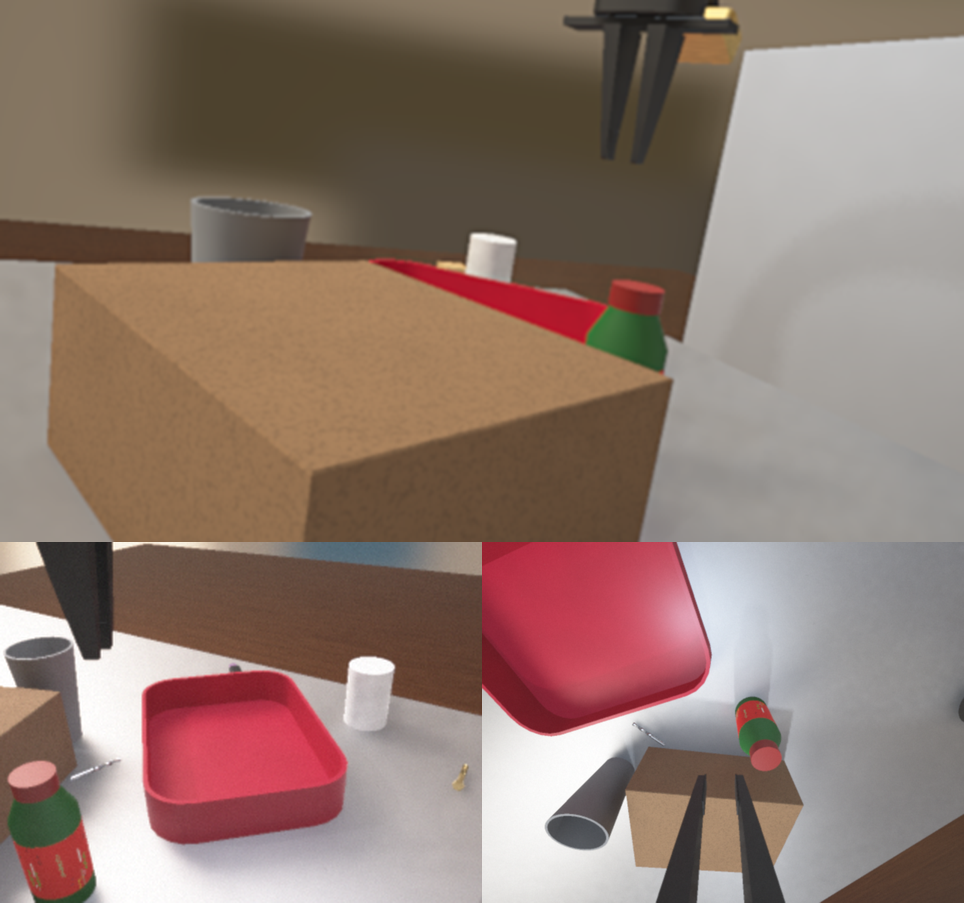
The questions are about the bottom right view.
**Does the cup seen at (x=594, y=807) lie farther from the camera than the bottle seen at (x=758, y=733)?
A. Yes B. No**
A

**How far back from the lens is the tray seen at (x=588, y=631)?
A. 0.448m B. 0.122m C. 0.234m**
C

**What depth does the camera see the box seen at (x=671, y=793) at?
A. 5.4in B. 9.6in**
B

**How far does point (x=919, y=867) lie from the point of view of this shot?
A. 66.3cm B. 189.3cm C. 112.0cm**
B

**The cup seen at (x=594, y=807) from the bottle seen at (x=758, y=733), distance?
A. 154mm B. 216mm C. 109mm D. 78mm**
B

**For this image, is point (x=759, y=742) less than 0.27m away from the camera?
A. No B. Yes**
B

